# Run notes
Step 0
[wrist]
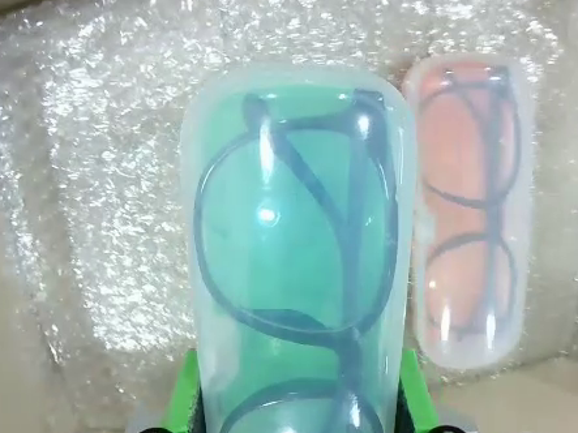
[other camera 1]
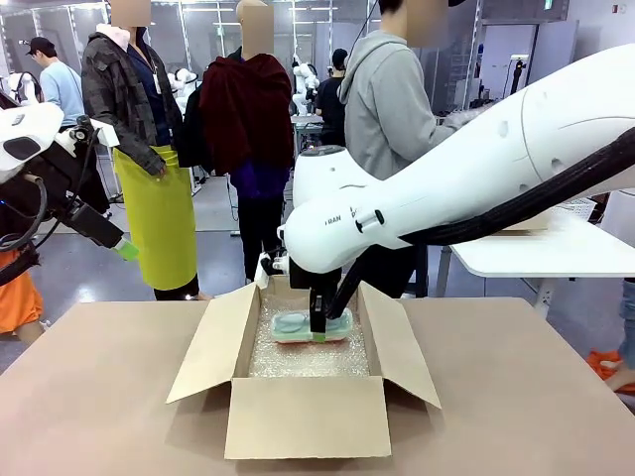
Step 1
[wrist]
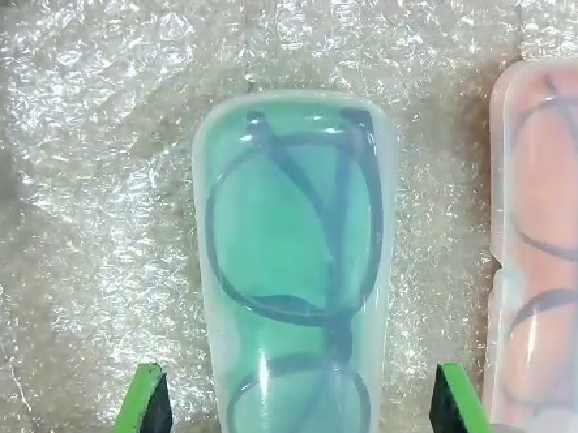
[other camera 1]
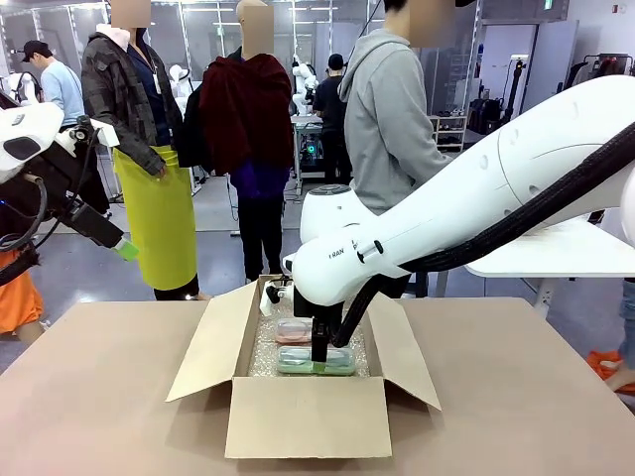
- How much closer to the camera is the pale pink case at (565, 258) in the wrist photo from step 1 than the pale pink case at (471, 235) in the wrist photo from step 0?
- 6.9 cm
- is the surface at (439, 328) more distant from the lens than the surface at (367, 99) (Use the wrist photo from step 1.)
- Yes
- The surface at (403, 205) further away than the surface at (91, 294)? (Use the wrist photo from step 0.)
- No
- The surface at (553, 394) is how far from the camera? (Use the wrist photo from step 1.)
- About 16.7 cm
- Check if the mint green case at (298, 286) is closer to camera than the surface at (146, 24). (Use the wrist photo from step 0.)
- Yes
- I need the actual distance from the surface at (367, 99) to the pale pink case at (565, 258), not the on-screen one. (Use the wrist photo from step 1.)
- About 9.1 cm
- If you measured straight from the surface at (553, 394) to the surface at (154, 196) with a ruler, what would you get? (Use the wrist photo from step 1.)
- About 17.7 cm
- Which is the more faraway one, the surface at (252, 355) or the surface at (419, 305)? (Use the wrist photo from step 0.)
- The surface at (419, 305)
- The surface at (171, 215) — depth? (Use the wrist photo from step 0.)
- About 22.5 cm
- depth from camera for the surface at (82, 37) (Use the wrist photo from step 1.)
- About 13.8 cm
